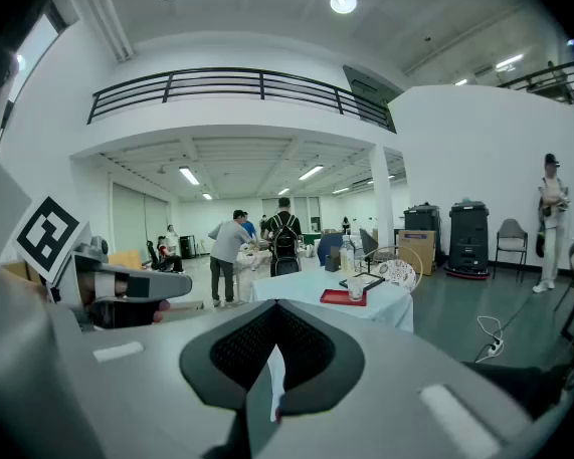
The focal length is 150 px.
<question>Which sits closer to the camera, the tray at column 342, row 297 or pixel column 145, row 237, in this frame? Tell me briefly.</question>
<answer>Should be the tray at column 342, row 297.</answer>
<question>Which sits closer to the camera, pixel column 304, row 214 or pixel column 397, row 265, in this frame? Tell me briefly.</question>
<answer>Should be pixel column 397, row 265.</answer>
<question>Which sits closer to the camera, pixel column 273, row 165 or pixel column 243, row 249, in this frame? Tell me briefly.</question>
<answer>Should be pixel column 243, row 249.</answer>
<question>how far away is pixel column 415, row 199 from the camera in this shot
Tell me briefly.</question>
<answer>Maybe 2.62 metres.</answer>
